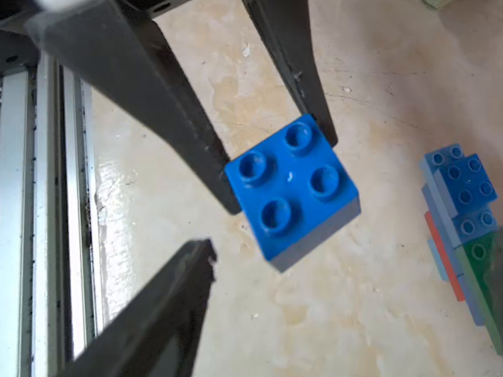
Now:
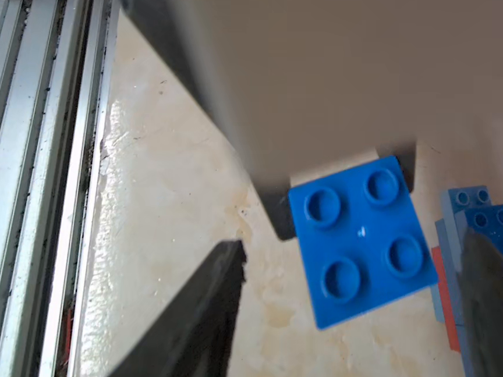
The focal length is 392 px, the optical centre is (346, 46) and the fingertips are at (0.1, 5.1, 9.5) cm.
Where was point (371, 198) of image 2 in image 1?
[291, 147]
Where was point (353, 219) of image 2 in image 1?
[281, 170]
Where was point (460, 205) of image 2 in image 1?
[436, 165]
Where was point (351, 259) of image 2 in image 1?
[282, 198]
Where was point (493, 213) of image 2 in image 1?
[465, 163]
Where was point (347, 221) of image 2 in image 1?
[276, 173]
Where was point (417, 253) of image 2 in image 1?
[334, 176]
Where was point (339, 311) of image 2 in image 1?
[279, 240]
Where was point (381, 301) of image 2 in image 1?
[313, 224]
